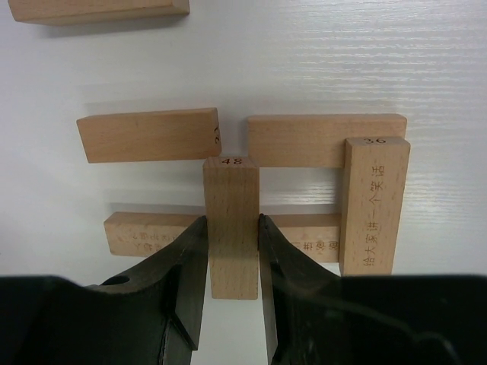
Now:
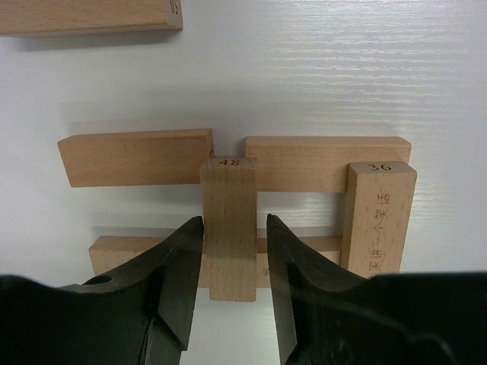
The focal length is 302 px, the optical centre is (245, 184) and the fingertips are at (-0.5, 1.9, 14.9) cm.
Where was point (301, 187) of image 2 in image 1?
[300, 162]
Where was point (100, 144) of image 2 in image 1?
[114, 122]
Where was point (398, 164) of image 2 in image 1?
[393, 138]
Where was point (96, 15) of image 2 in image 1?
[110, 0]
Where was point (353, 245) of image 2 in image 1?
[350, 218]
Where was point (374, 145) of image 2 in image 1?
[370, 120]
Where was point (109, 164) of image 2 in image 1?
[122, 140]
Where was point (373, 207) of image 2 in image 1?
[368, 179]
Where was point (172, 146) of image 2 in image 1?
[179, 123]
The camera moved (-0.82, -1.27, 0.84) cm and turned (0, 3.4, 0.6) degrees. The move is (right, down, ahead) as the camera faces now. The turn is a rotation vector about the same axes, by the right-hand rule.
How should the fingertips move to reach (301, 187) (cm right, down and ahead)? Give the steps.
In image 1: (300, 162)
Lens distortion: small
With the camera's turn undone = (300, 162) rotated by (0, -3.4, -0.6) degrees = (281, 162)
Disparity in y = 162 − 187 = -25 px
Pixels from centre = 162 − 184 = -22 px
Depth = (focal length × move down − pixels from centre × move ahead) ÷ disparity = (302 × (-1.27) − (-22) × 0.84) ÷ (-25) = (-383.54 − (-18.48)) ÷ (-25) = -365.06 ÷ (-25) = 14.6 cm
Right of the camera = (x − centre x) × depth ÷ focal length = (301 − 245) × 14.6 ÷ 302 = 2.7 cm
Down from the camera = (y − centre y) × depth ÷ focal length = (187 − 184) × 14.6 ÷ 302 = 0.1 cm
From the fingertips = (right, down, depth) − fingertips = (2.7, 0.1, 14.6) − (-0.5, 1.9, 14.9) = (3.2, -1.8, -0.3) cm
Between the fingers? maybe
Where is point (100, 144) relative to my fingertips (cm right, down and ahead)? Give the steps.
In image 1: (114, 122)
Lens distortion: small
With the camera's turn undone = (114, 122) rotated by (0, -3.4, -0.6) degrees = (91, 122)
Disparity in y = 122 − 144 = -22 px
Pixels from centre = 122 − 184 = -62 px
Depth = (focal length × move down − pixels from centre × move ahead) ÷ disparity = (302 × (-1.27) − (-62) × 0.84) ÷ (-22) = (-383.54 − (-52.08)) ÷ (-22) = -331.46 ÷ (-22) = 15.1 cm
Right of the camera = (x − centre x) × depth ÷ focal length = (100 − 245) × 15.1 ÷ 302 = -7.2 cm
Down from the camera = (y − centre y) × depth ÷ focal length = (144 − 184) × 15.1 ÷ 302 = -2.0 cm
From the fingertips = (right, down, depth) − fingertips = (-7.2, -2.0, 15.1) − (-0.5, 1.9, 14.9) = (-6.7, -3.9, 0.2) cm
Between the fingers? no
